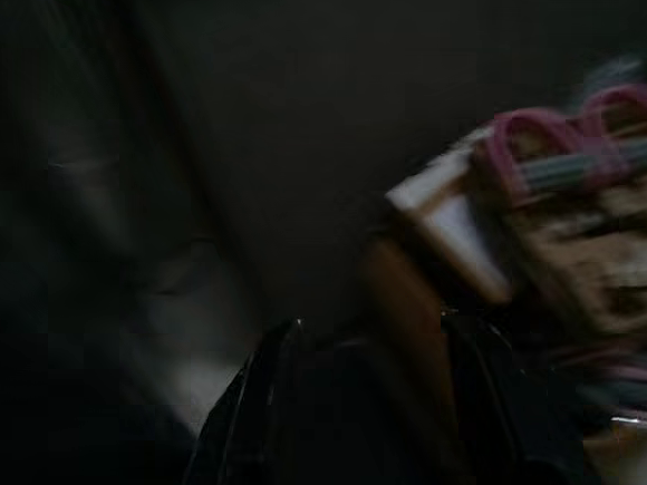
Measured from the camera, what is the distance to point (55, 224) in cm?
81.1

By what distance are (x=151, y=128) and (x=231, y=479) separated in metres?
0.797

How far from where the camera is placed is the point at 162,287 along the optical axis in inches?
33.62

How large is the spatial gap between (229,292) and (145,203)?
0.230 metres

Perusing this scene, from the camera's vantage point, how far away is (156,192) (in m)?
0.829

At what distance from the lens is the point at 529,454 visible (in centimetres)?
6.6

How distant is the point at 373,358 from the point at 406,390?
8.5 cm

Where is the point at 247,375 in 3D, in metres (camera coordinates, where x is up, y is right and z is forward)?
(-0.025, -0.015, 0.086)

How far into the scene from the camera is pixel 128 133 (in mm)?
789

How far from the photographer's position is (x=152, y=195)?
828 mm

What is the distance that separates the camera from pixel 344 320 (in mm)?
978

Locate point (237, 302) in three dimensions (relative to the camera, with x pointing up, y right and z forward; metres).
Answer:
(-0.120, -0.173, 0.899)

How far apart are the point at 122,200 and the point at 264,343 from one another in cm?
81.4

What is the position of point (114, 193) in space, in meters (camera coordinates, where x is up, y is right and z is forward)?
(0.089, -0.380, 0.817)

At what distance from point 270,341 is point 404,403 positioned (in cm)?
80.0

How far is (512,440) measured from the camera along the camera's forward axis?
0.226 feet

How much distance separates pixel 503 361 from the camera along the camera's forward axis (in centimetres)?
8.5
